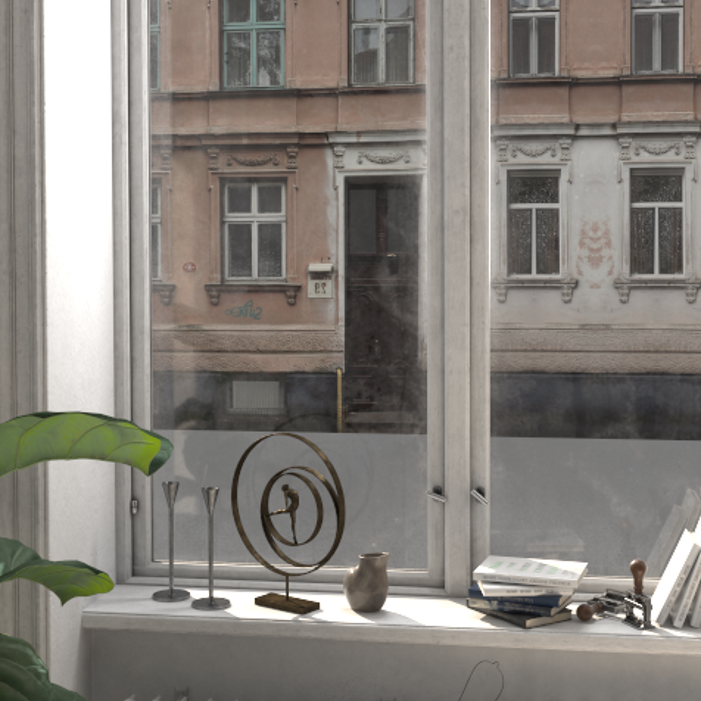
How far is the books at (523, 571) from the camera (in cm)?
311.9
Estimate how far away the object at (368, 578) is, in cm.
316.1
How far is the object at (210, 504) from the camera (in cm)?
320.4
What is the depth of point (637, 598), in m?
2.999
